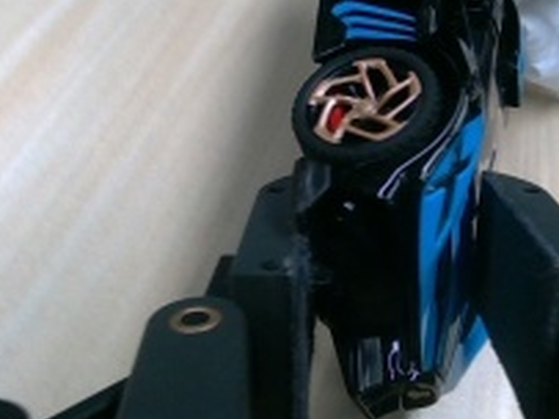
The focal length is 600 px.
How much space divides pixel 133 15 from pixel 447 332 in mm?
134

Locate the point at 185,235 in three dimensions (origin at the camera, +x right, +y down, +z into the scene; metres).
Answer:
(-0.021, 0.006, 0.140)

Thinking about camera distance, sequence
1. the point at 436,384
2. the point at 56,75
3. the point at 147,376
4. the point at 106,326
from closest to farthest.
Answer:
the point at 147,376 → the point at 436,384 → the point at 106,326 → the point at 56,75

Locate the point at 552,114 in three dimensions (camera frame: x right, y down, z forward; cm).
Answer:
(8.4, -2.9, 17.6)

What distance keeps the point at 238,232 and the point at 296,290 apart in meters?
0.069

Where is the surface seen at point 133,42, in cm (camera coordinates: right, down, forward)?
(-4.0, -4.7, 17.0)

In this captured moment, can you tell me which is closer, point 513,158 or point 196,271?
point 196,271

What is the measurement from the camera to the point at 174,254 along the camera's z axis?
137mm

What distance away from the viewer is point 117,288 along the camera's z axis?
0.132 meters

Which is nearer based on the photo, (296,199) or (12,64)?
(296,199)

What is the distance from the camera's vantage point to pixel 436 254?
8.4cm

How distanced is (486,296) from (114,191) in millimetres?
90

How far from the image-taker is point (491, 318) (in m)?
0.088

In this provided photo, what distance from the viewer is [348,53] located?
93mm

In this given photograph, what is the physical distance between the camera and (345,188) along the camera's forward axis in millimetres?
83

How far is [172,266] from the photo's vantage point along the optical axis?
136 millimetres

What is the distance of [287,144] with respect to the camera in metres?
0.157

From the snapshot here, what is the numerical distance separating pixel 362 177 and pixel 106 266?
7.3 centimetres

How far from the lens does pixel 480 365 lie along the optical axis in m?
0.130

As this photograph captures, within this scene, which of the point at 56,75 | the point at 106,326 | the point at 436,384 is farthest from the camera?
the point at 56,75

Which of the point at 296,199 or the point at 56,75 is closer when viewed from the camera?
the point at 296,199

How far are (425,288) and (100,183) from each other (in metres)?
0.090

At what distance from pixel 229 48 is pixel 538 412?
0.132m
